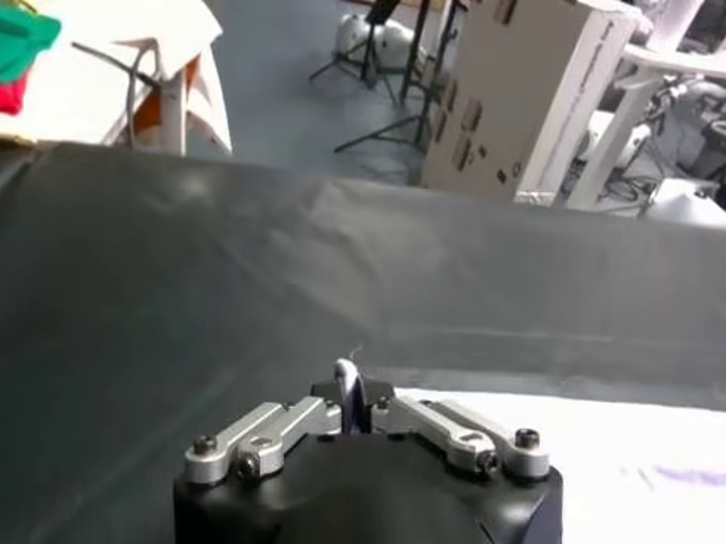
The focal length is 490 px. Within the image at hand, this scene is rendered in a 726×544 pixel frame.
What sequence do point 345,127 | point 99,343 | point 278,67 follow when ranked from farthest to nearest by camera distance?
point 278,67 → point 345,127 → point 99,343

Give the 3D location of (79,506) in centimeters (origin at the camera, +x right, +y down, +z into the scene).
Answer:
(-10.6, 8.7, 17.3)

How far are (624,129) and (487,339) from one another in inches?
52.16

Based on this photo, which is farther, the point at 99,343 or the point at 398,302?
the point at 398,302

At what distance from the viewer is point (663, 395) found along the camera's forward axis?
28.4cm

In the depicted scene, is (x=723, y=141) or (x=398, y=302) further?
(x=723, y=141)

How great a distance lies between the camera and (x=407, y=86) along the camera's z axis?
3.052 metres

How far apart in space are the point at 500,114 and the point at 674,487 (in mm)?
1234

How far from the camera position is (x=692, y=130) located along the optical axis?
136.16 inches

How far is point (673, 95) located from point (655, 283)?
1926mm

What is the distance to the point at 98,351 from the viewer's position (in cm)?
22.6

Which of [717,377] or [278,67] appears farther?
[278,67]

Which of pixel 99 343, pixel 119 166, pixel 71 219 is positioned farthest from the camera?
pixel 119 166

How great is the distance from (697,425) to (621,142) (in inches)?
51.91

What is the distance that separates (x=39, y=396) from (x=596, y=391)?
0.280 meters

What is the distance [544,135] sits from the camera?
114.6cm

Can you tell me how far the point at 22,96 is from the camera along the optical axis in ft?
1.270

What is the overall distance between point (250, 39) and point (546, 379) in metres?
3.725

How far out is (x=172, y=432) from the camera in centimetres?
20.3

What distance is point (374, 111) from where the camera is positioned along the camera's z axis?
2.769 m

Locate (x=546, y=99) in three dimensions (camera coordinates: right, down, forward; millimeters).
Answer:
(414, -390, 1125)

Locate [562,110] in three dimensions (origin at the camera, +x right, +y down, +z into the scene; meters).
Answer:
(0.444, -0.361, 1.110)

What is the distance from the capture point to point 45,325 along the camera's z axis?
23.0 centimetres
